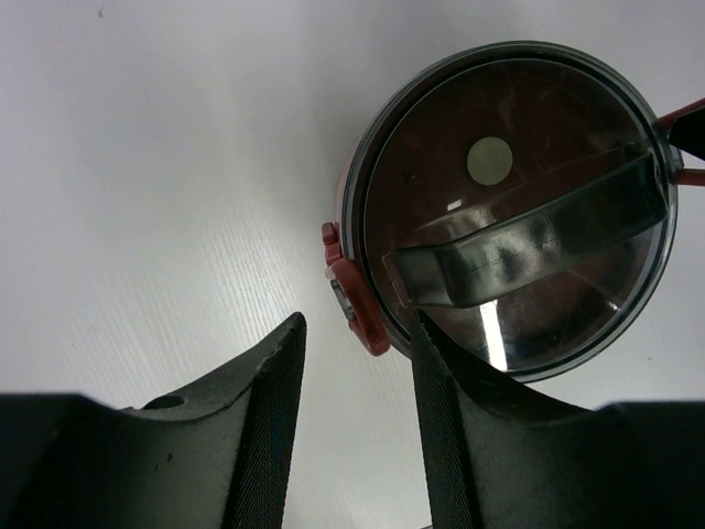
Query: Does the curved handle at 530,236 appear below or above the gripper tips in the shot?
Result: above
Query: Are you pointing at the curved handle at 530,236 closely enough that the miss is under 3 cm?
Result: no
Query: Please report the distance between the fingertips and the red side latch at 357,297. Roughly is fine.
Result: around 2 cm
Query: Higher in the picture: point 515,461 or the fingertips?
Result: the fingertips
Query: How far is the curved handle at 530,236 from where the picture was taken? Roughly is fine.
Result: around 14 cm
